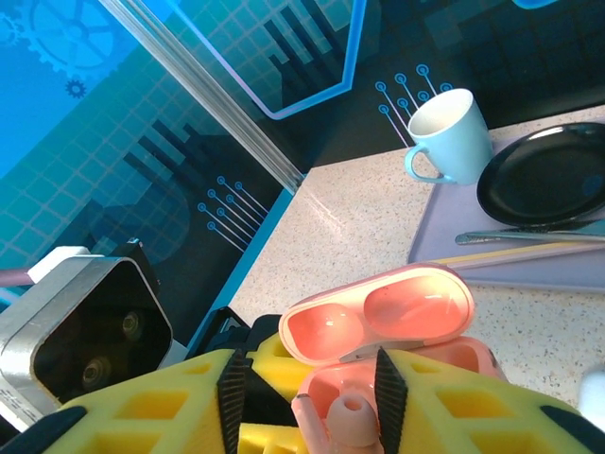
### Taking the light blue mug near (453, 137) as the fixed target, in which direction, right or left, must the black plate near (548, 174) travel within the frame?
Left.

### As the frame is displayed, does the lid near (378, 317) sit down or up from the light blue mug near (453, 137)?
Down.

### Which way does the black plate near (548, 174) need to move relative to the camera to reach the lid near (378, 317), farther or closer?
Closer.

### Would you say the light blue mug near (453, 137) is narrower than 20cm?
Yes.

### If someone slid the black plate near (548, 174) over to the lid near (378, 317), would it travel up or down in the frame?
Down.

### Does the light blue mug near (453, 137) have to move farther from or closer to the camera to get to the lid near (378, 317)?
Closer.

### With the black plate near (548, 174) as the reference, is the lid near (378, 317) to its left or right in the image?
Left.

